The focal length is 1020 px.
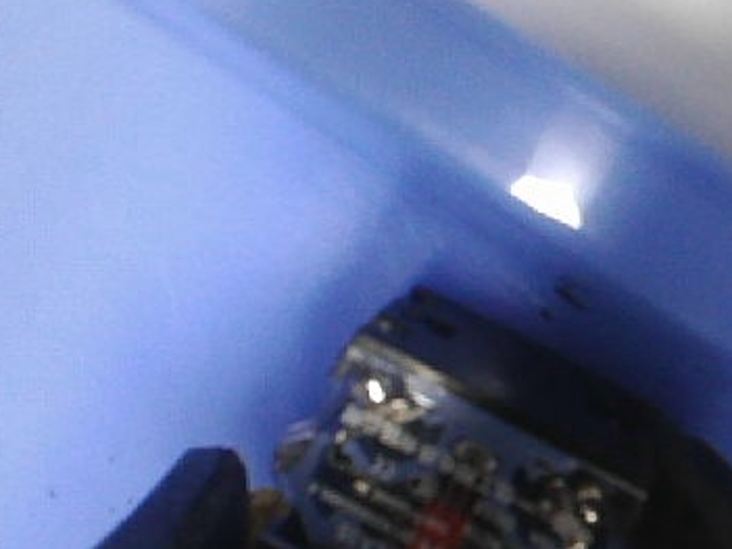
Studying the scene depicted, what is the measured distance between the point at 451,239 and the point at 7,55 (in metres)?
0.063

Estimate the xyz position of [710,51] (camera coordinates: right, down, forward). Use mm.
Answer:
(40, -26, 116)

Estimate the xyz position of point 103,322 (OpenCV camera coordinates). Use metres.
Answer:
(-0.035, 0.006, 0.141)

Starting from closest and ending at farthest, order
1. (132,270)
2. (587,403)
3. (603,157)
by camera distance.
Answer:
(603,157)
(587,403)
(132,270)

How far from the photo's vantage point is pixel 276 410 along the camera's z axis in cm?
13.7

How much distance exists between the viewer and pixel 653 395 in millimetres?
122

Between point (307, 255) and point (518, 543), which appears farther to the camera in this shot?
point (307, 255)

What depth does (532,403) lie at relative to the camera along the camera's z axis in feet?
0.350

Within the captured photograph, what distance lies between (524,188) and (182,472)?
1.88 inches

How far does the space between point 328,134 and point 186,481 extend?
4.5 centimetres

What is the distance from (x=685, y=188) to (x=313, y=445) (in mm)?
46

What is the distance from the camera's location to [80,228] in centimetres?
14.0

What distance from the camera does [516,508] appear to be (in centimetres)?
10.2

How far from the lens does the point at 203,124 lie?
13.2cm

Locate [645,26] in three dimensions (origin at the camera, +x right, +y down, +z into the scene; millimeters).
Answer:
(32, -29, 117)

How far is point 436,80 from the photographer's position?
0.309 feet

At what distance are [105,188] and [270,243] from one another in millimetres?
23

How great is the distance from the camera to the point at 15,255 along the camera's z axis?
14.3cm

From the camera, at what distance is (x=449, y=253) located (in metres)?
0.126

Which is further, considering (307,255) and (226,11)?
(307,255)

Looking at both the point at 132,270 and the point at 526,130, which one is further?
the point at 132,270

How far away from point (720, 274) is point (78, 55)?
3.41 inches

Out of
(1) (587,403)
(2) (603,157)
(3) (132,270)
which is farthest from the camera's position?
(3) (132,270)
